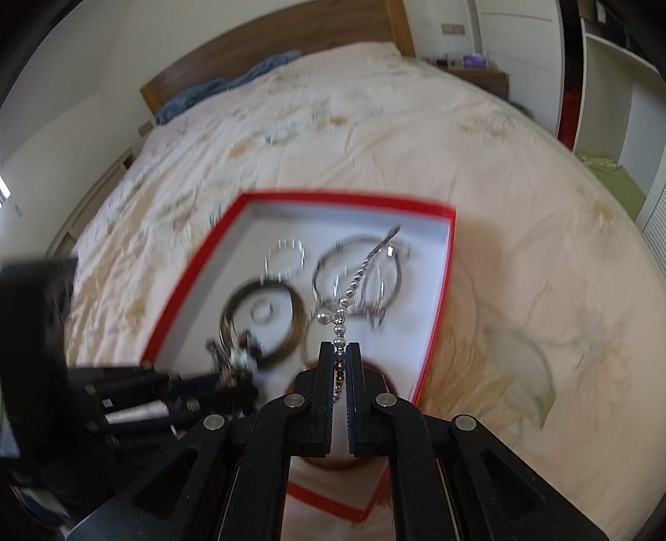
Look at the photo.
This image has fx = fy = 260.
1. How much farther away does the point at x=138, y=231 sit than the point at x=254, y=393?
approximately 23.7 centimetres
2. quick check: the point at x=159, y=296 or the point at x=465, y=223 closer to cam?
the point at x=465, y=223
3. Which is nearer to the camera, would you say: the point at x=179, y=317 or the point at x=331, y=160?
the point at x=179, y=317
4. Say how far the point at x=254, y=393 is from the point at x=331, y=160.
approximately 26.6 centimetres
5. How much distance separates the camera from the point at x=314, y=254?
approximately 21.8 centimetres
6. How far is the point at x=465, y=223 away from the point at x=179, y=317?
approximately 26.0 centimetres
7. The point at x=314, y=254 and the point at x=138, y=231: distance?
approximately 42.4 centimetres
